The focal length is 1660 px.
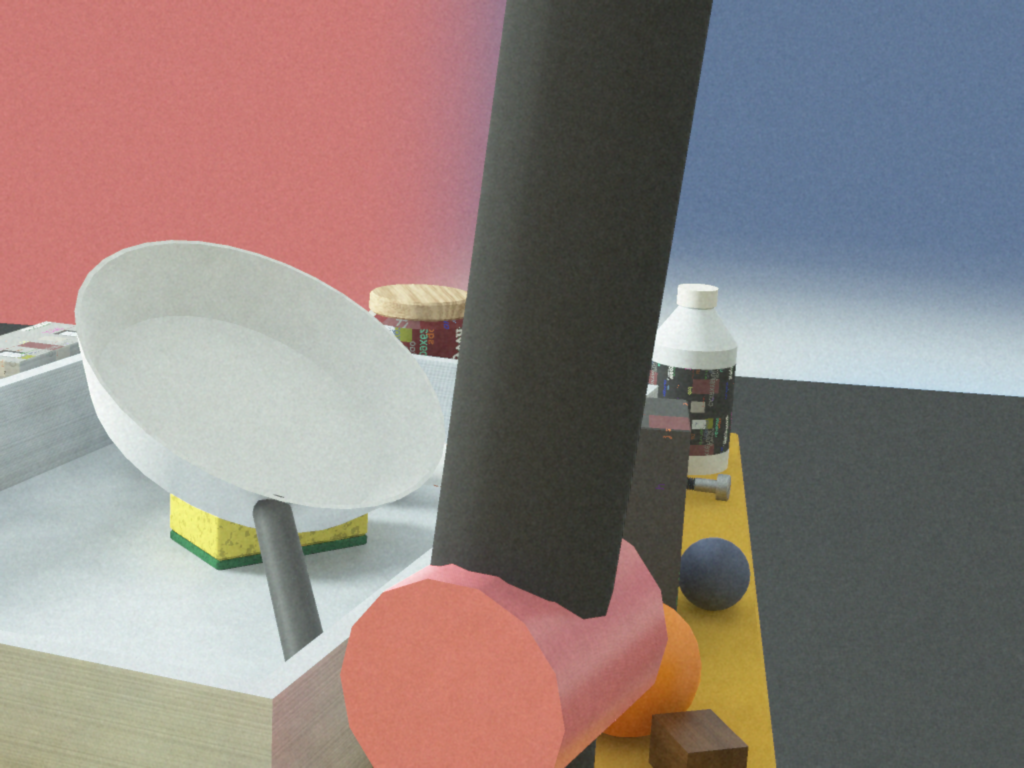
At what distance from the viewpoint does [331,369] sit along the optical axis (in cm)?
110.9

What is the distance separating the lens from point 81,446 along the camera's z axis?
1.20 metres

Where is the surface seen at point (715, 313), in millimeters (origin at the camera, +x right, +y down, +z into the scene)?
(153, -53, 1248)

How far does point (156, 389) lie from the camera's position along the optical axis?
1.01m

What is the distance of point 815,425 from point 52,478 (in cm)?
393.9

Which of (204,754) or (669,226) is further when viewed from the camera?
(204,754)

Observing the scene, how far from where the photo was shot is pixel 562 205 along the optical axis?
1.725 ft

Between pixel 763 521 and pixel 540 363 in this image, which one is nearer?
pixel 540 363

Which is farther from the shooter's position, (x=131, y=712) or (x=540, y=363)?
(x=131, y=712)

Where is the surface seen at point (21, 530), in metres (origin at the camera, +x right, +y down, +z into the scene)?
(-0.308, 0.092, 1.043)

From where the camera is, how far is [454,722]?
56.4 centimetres

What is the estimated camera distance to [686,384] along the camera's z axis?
48.62 inches

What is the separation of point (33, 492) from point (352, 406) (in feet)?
0.74

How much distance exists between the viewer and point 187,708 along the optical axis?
26.17 inches

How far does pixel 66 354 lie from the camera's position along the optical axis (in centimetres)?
123.3

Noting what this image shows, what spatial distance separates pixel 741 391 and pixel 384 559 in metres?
4.33

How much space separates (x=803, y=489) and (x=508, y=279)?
379.8cm
